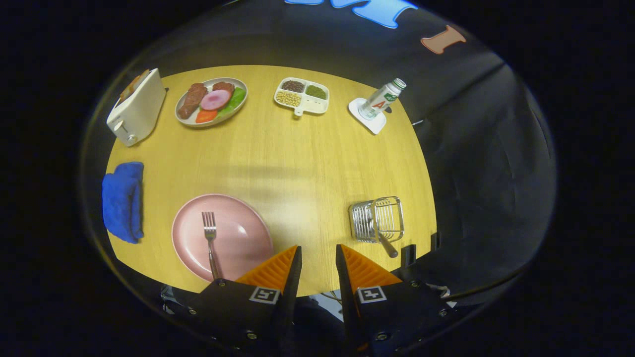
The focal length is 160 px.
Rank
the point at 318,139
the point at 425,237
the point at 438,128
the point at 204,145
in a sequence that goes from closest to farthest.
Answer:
the point at 204,145 < the point at 318,139 < the point at 425,237 < the point at 438,128

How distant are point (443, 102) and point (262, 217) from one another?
39.27 inches

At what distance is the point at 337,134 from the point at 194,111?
15.81 inches

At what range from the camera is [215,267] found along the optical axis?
0.213m

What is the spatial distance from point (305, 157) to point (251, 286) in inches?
12.92

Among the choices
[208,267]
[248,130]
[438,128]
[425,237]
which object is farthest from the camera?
[438,128]

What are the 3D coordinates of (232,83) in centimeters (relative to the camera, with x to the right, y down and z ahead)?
(-26.0, -34.0, 32.7)

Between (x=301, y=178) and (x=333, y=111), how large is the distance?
270 mm

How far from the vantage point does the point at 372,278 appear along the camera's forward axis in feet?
0.276

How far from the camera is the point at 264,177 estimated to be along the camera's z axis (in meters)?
0.318

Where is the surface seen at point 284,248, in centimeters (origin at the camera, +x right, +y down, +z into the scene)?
(-7.4, 14.4, 29.2)

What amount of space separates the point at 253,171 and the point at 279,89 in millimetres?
295

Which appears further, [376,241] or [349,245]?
[349,245]

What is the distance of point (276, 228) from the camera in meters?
0.298

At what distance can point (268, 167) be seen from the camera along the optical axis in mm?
326

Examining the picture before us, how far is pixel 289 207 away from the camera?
0.321 m

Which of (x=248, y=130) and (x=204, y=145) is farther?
(x=248, y=130)

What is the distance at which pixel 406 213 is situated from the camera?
1.437ft

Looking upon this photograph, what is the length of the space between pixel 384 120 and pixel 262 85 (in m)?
0.437

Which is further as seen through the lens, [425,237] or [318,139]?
[425,237]

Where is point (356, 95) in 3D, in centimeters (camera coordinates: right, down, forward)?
(13.3, -39.3, 52.4)

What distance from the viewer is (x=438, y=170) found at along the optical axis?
739 mm

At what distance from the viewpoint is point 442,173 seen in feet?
2.343
